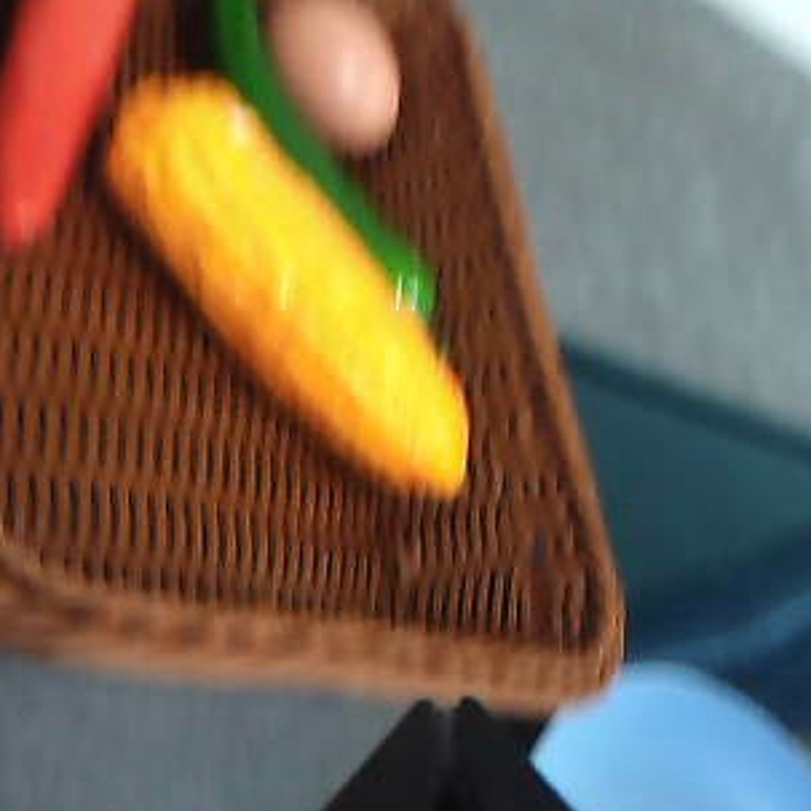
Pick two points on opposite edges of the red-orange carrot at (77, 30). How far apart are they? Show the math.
Actual size ≈ 2.9 cm
Edge pixels: (15, 15), (126, 43)
Apparent size = √((126 − 15)² + (43 − 15)²) = 114 px
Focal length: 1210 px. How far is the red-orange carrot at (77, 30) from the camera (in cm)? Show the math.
Depth = focal length × actual size / apparent size = 1210 × 2.9 / 114 = 30.8 cm
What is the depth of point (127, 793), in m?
0.283
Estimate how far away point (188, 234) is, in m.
0.324
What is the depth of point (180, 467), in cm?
32.3
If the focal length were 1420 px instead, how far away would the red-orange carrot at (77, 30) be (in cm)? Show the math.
Depth = focal length × actual size / apparent size = 1420 × 2.9 / 114 = 36.1 cm
